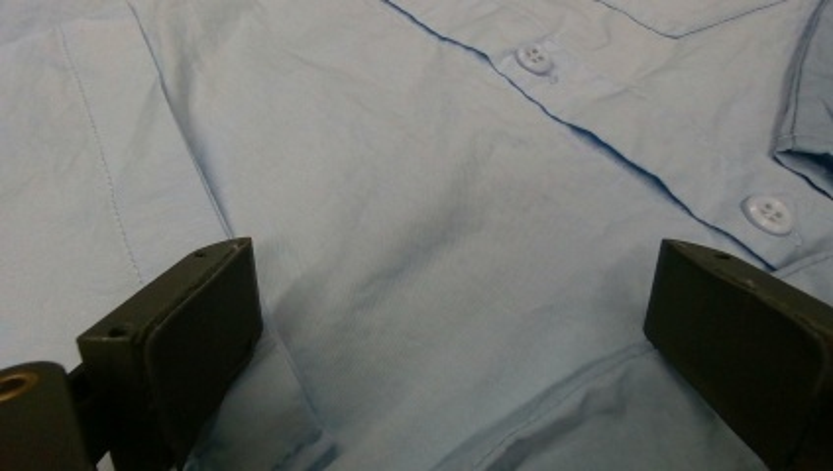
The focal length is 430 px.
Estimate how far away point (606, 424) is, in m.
0.097
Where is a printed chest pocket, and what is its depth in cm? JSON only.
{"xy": [674, 18], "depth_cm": 22.0}
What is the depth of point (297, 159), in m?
0.155
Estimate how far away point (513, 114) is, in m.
0.179
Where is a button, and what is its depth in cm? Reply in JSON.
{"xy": [767, 212], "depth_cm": 15.1}
